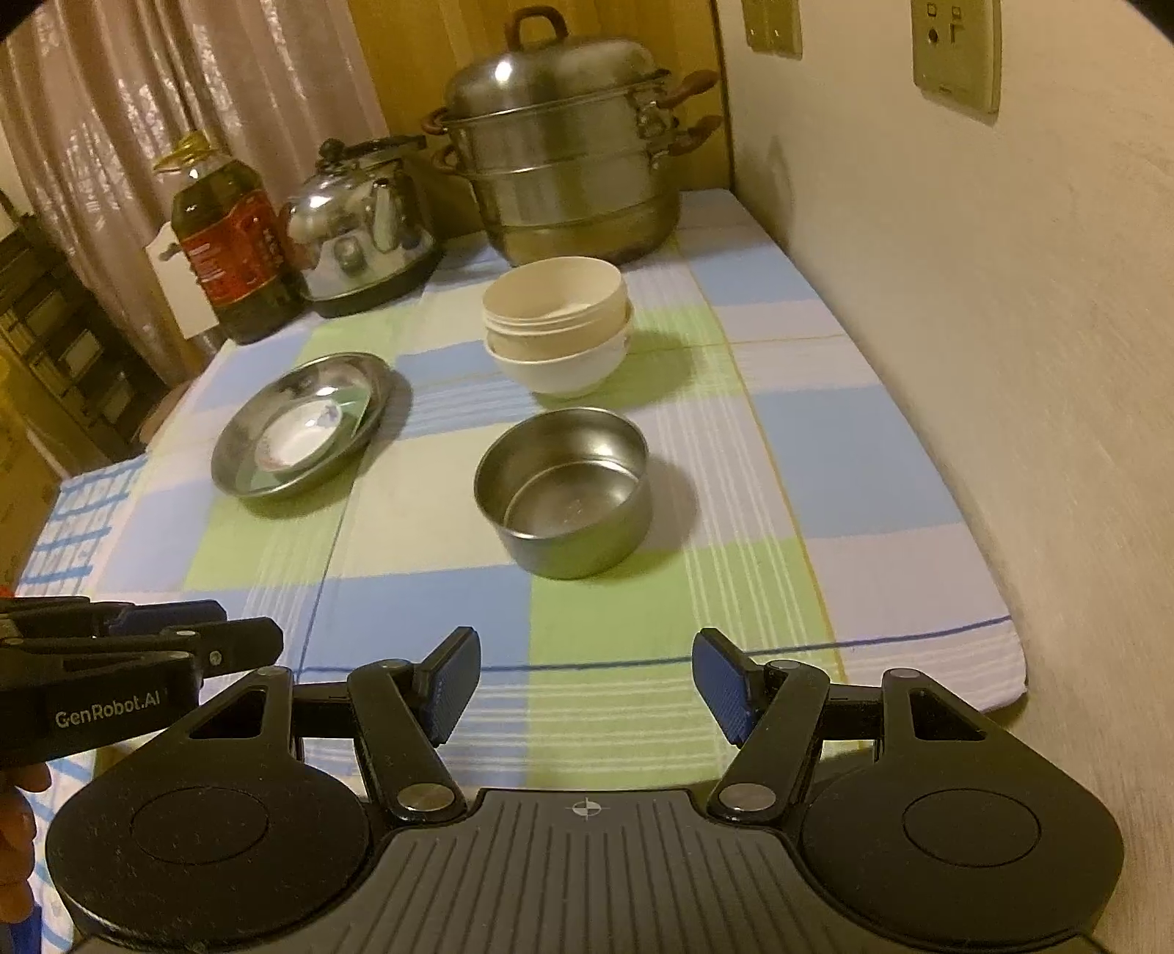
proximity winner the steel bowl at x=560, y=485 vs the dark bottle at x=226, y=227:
the steel bowl
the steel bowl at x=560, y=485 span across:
11.1 centimeters
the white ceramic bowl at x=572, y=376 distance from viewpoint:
41.8 centimeters
